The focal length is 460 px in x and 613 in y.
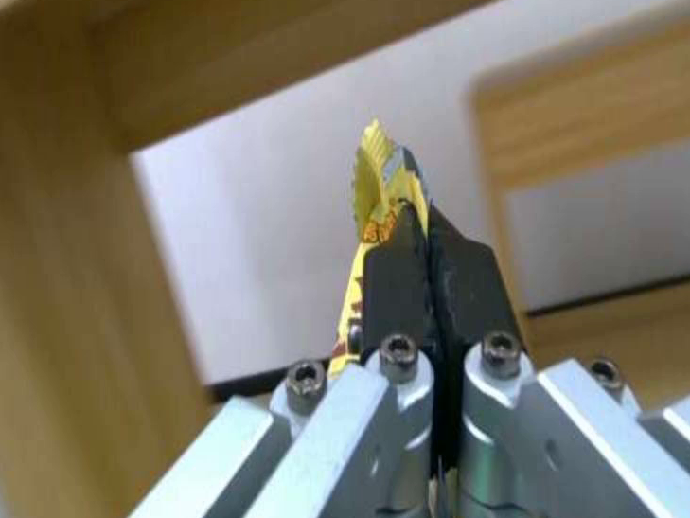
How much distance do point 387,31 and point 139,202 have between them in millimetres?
518

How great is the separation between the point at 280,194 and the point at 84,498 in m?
0.580

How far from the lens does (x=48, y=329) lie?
672 mm

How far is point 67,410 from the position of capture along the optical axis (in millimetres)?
682

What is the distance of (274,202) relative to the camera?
1.084 meters

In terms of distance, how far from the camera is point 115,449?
743 millimetres

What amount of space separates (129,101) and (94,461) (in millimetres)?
424

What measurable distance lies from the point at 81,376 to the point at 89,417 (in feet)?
0.153

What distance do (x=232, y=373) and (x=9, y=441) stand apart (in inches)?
26.03

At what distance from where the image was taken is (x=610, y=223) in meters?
0.876

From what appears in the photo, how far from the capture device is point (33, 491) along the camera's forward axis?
62.6 centimetres

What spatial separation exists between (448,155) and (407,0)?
15.54 inches

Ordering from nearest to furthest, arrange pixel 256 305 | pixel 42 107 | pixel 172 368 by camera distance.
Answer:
pixel 42 107 < pixel 172 368 < pixel 256 305

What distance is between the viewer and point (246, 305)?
46.56 inches

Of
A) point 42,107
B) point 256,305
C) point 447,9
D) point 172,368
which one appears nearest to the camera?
point 447,9

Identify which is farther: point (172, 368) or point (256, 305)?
point (256, 305)

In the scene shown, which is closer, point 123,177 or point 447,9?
point 447,9

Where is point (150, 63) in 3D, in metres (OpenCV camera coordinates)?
(-0.307, -0.233, 0.736)

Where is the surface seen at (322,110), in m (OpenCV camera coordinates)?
(-0.047, -0.244, 0.992)

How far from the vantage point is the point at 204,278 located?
1198mm

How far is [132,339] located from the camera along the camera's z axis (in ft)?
2.639

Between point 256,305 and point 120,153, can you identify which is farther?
point 256,305

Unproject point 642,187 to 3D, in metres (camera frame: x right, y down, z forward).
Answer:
(0.582, -0.104, 0.843)
